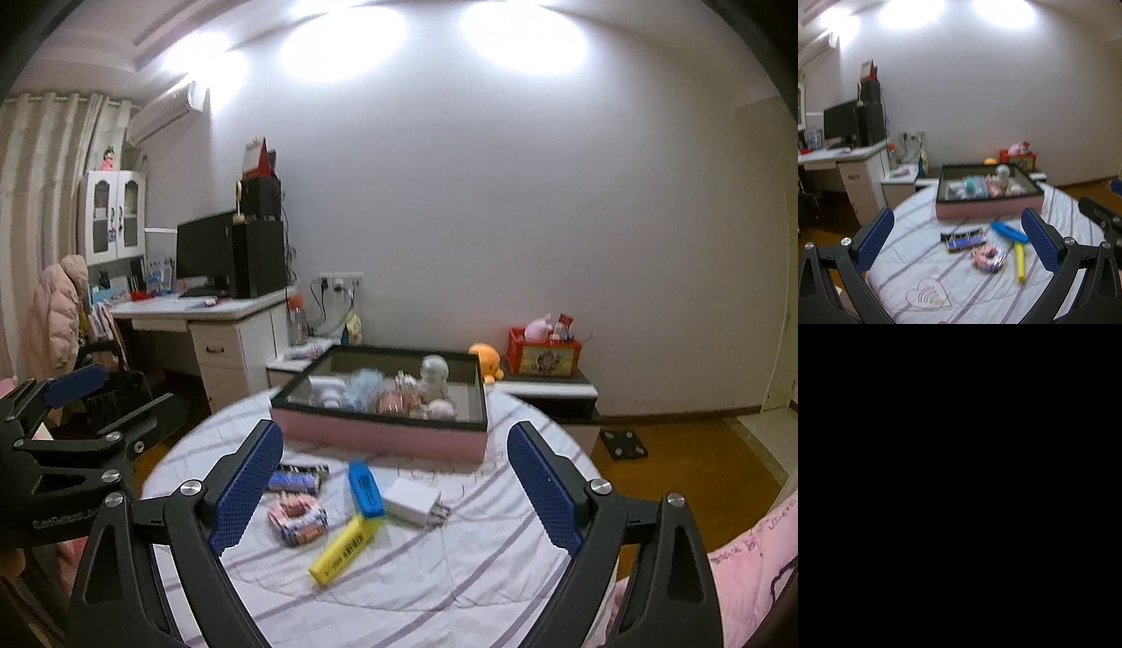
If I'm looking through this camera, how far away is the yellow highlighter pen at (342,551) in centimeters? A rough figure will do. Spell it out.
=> Twenty-one centimetres.
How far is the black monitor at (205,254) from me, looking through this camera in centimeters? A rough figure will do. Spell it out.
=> One hundred forty-five centimetres.
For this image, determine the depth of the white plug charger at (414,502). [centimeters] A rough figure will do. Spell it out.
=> Twenty-six centimetres.
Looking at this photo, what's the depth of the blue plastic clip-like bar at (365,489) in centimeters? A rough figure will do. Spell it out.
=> Twenty-seven centimetres.
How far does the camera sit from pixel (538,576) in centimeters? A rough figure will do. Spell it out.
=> Eighteen centimetres.
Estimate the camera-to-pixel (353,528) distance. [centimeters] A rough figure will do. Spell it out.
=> Twenty-three centimetres.
